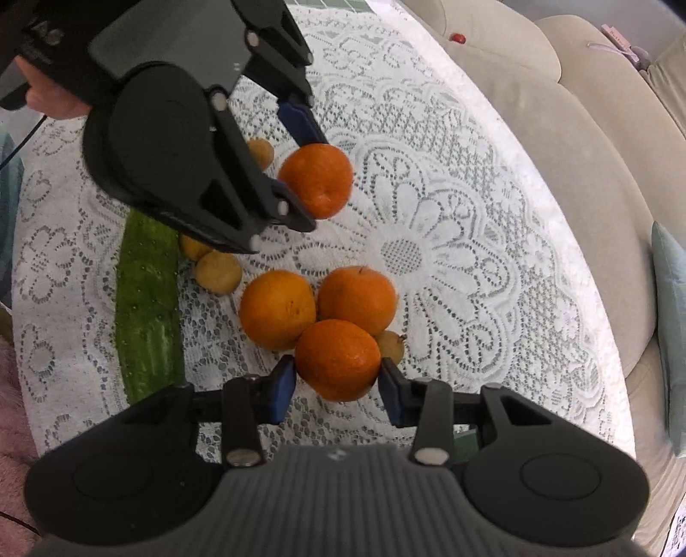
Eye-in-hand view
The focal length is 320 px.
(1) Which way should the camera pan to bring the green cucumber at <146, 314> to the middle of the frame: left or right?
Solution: Left
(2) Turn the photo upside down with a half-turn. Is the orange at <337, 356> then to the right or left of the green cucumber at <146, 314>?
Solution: Left
